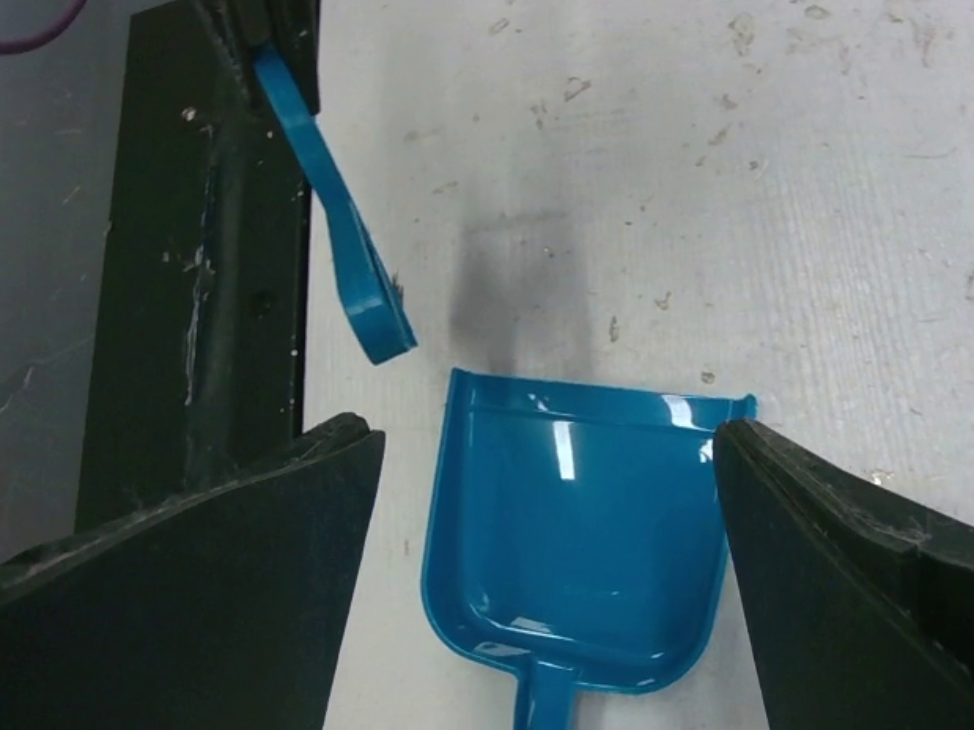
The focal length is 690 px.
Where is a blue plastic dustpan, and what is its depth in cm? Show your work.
Pixel: (573, 560)
Edges: (428, 533), (720, 576)
Span in the image = √((720 - 428)² + (576 - 533)²) = 295 px
Actual span ≈ 11.7 cm
Depth = focal length · actual span / span in the image = 690 · 11.7 / 295 = 27.4 cm
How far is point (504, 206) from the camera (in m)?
0.325
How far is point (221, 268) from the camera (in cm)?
36.6
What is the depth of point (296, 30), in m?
0.180
